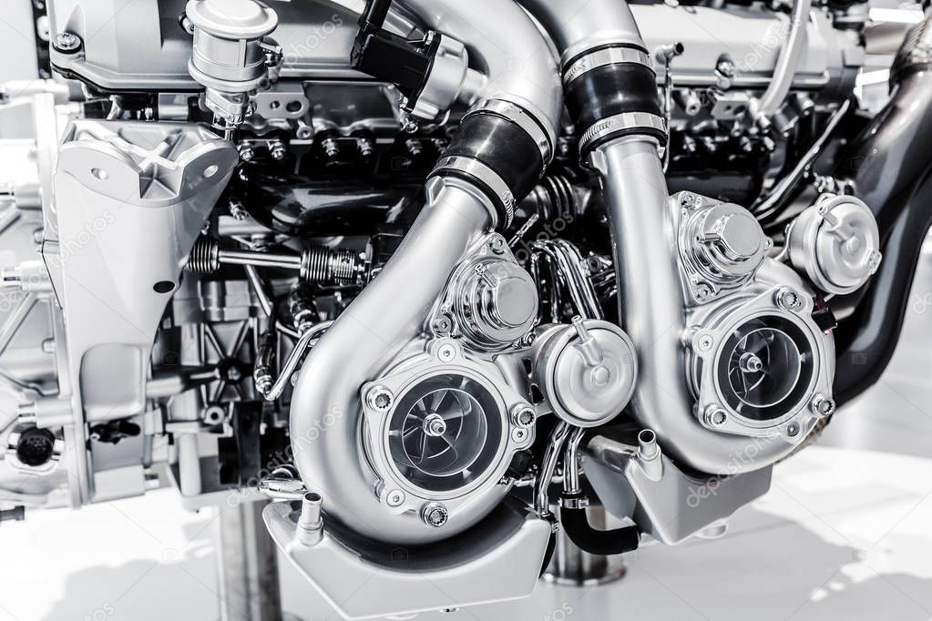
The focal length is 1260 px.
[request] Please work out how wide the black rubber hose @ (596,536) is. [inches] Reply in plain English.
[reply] I'd put it at 0.8 inches.
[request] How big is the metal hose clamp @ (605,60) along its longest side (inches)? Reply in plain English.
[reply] Looks like 2.7 inches.
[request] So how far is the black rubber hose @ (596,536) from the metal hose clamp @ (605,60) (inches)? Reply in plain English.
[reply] Approximately 15.1 inches.
